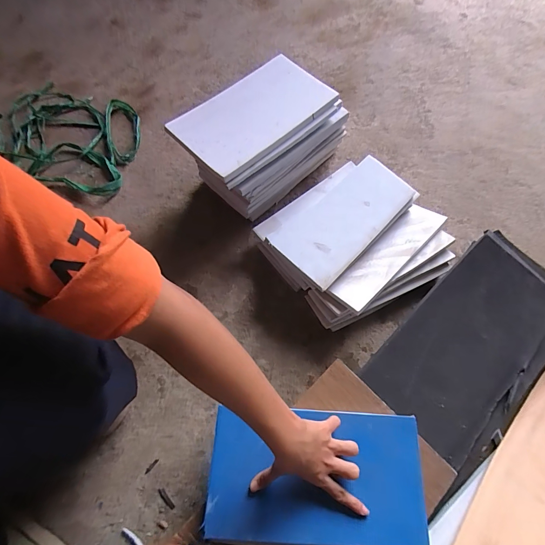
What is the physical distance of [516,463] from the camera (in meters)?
0.489

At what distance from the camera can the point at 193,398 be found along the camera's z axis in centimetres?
55.3

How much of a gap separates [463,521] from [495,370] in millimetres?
222

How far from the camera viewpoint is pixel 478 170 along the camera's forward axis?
2.401 feet

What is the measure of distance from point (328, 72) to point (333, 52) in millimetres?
68

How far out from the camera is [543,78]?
0.901 metres

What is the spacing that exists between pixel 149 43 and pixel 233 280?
2.473ft

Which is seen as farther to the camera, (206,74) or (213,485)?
(206,74)

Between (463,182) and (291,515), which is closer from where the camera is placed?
(291,515)

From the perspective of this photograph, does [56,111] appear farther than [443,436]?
Yes

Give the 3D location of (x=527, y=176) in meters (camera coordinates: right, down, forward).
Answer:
(0.608, -0.228, 0.736)

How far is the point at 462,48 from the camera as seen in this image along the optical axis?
3.040 feet

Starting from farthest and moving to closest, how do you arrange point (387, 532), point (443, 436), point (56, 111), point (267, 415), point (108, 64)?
point (108, 64), point (56, 111), point (443, 436), point (387, 532), point (267, 415)

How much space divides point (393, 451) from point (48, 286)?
458 mm

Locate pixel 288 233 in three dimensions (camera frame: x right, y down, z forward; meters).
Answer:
(0.031, -0.073, 0.588)

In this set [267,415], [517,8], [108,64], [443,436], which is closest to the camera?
[267,415]

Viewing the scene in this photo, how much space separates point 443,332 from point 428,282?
0.331 ft

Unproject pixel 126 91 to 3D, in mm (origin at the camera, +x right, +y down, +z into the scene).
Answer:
(-381, -475, 833)

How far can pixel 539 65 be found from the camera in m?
0.921

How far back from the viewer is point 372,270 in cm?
56.4

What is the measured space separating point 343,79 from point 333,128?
0.360 meters

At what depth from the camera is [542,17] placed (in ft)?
3.322

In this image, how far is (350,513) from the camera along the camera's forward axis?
41.6 cm
